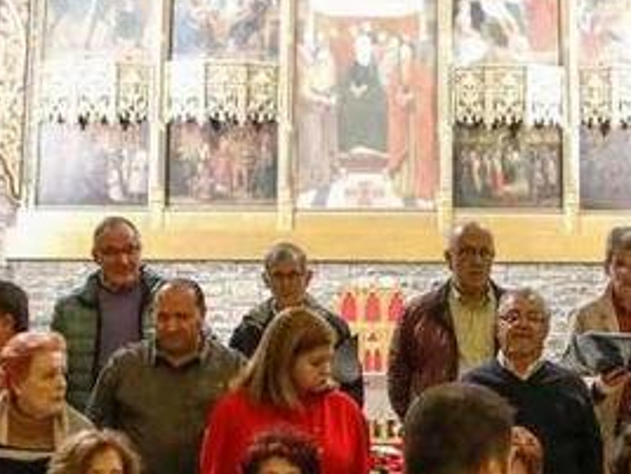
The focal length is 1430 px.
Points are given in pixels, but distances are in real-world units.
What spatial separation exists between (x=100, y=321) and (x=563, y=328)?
7521mm

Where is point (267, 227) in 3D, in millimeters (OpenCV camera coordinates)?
(-414, -87, 12797)

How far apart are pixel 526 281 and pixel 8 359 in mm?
8818

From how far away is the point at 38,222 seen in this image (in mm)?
12947

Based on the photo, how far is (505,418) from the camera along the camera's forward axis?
225 centimetres

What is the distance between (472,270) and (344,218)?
24.1 feet

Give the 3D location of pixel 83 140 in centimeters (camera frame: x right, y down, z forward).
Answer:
(-206, -87, 1307)

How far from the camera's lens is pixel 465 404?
227 centimetres

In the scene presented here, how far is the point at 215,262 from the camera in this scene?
503 inches

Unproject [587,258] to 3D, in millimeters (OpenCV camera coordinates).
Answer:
(2418, 190, 12532)

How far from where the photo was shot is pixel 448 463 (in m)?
2.24

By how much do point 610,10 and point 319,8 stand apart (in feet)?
8.84

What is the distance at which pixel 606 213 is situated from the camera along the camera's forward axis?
12.7 metres

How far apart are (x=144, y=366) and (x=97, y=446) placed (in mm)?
941

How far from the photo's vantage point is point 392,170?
12756 mm

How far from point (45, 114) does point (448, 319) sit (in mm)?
8371

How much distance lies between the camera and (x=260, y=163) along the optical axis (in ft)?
42.5

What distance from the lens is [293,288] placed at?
5.42 meters
